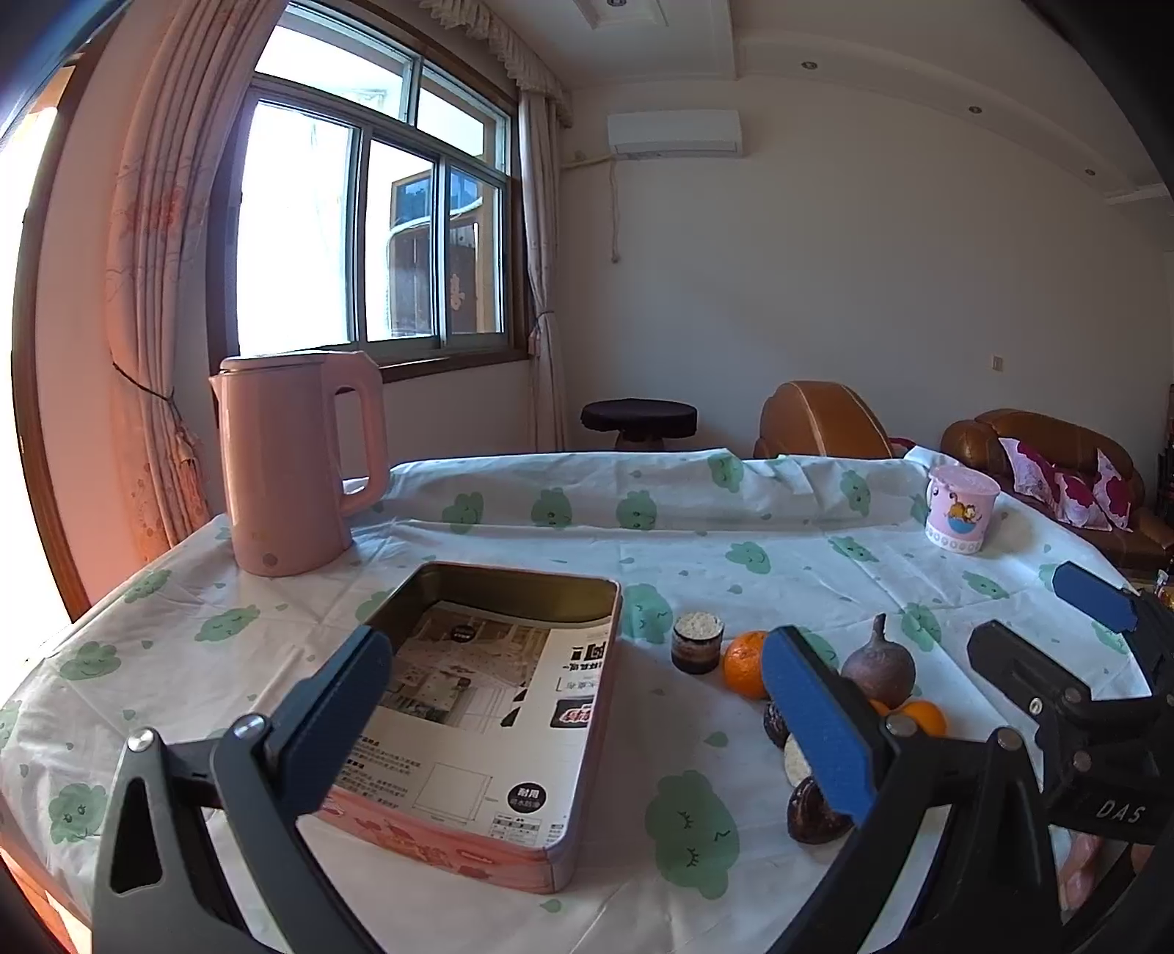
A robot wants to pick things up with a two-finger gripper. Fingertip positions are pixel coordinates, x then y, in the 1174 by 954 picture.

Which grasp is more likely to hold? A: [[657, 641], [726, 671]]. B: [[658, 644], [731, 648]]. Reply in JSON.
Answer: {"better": "B", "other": "blocked"}

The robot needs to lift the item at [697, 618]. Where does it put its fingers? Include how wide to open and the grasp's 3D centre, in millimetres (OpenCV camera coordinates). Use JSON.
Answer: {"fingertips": [[664, 663], [725, 638]], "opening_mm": 52, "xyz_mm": [82, 99, 282]}

